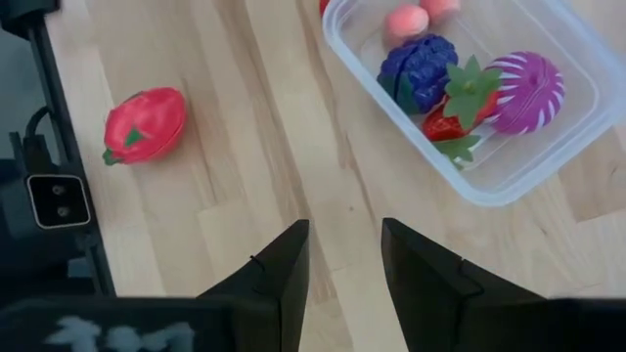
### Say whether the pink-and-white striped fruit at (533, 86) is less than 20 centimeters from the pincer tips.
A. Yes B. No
A. Yes

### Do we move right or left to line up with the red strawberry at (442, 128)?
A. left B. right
B. right

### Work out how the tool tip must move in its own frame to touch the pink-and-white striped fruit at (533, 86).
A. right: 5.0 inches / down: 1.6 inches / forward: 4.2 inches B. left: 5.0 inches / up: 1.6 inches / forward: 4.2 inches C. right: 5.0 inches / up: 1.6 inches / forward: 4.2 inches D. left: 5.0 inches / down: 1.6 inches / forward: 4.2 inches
C. right: 5.0 inches / up: 1.6 inches / forward: 4.2 inches

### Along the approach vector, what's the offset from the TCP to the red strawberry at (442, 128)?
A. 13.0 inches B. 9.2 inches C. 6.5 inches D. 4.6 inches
D. 4.6 inches

